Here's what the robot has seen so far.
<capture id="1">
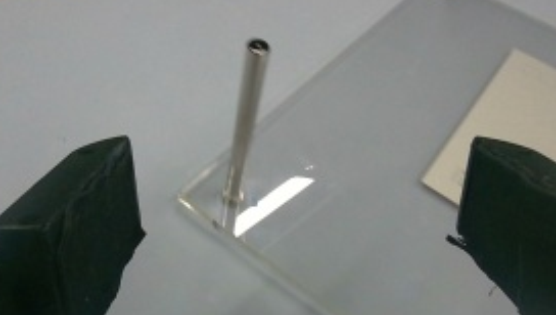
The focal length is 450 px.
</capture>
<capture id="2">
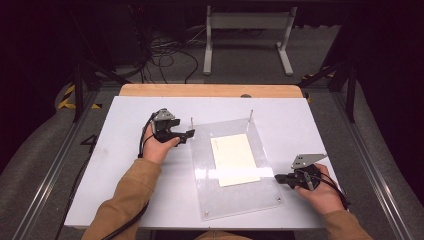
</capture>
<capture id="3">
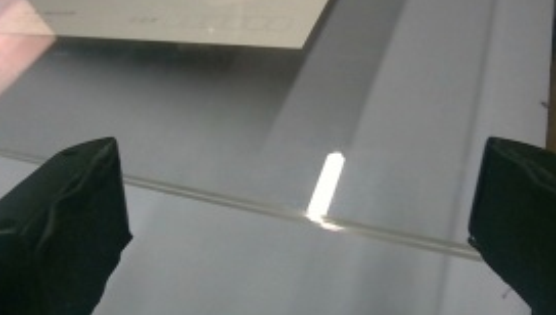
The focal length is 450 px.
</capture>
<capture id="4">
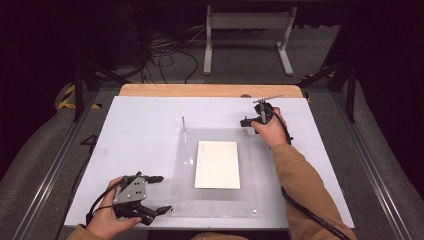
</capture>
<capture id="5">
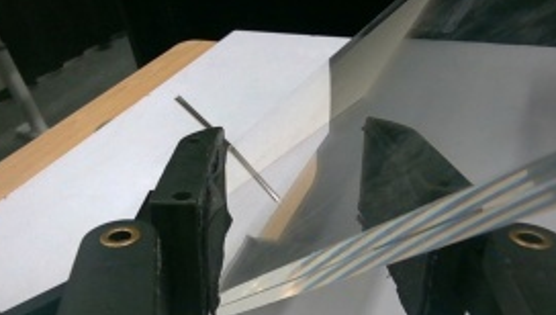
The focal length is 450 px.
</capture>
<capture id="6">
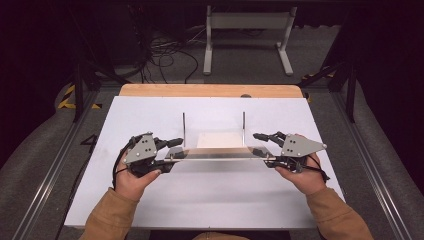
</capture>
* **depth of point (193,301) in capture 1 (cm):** 13.6
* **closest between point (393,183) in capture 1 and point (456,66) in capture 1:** point (393,183) in capture 1
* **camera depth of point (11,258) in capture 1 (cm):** 6.6
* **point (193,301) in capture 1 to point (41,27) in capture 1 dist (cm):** 15.7
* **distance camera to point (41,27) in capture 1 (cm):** 21.3
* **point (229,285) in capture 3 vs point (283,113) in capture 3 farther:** point (283,113) in capture 3
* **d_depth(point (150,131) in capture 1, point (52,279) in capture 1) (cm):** 11.3
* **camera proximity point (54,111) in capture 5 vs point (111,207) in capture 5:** point (111,207) in capture 5
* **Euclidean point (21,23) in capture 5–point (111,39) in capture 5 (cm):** 59.8
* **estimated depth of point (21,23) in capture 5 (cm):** 220.9
